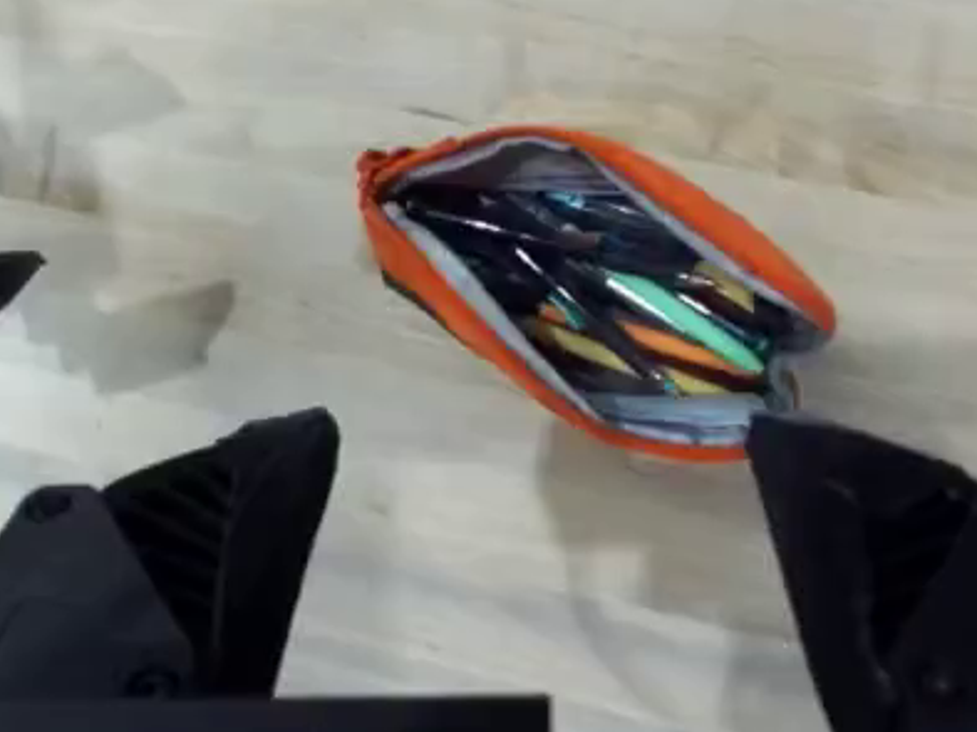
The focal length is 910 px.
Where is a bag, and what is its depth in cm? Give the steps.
Position in the image: (566, 254)
Edges: (513, 379), (656, 164)
Span in the image = sqrt((656 - 513)^2 + (379 - 164)^2) = 258 px
Physical span: about 10.7 cm
Distance = focal length * physical span / span in the image = 910 * 10.7 / 258 = 37.7 cm
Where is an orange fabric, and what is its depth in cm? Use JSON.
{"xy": [678, 194], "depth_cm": 36.6}
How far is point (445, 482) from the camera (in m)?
0.47
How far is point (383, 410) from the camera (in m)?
0.48
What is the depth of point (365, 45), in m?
0.48
